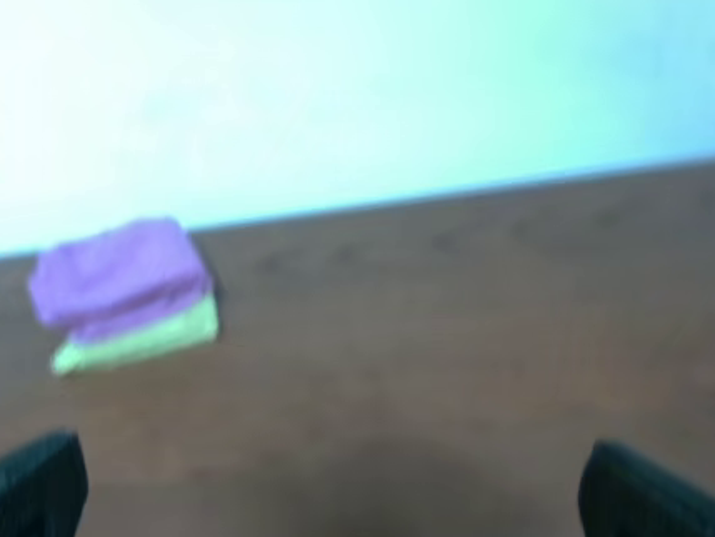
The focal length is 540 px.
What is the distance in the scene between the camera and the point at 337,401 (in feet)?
1.494

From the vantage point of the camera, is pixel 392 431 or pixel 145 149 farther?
pixel 145 149

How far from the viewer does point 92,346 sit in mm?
485

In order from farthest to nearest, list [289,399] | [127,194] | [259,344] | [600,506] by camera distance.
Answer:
1. [127,194]
2. [259,344]
3. [289,399]
4. [600,506]

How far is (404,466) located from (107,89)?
0.492 m

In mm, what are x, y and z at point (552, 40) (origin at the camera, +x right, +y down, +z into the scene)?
(223, -261, 631)

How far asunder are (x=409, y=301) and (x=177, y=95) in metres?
0.341

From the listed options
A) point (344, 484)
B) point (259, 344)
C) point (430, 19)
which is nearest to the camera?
point (344, 484)

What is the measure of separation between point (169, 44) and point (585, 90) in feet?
1.613

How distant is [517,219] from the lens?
0.646 meters

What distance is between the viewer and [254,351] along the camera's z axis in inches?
19.88

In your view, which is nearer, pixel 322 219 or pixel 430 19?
pixel 430 19

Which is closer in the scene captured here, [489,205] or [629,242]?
[629,242]

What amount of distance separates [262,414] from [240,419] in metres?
0.018

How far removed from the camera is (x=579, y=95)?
2.221 feet

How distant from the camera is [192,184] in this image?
2.162 ft

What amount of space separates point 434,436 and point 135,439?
243mm

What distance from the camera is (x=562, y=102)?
679mm

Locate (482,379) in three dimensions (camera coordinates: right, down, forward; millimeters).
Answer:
(105, 94, 465)

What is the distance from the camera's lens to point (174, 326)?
0.504 m

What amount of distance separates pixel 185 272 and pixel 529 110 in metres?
0.456

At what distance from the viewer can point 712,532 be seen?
0.066m

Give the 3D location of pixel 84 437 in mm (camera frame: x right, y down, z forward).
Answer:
(-229, 142, 438)
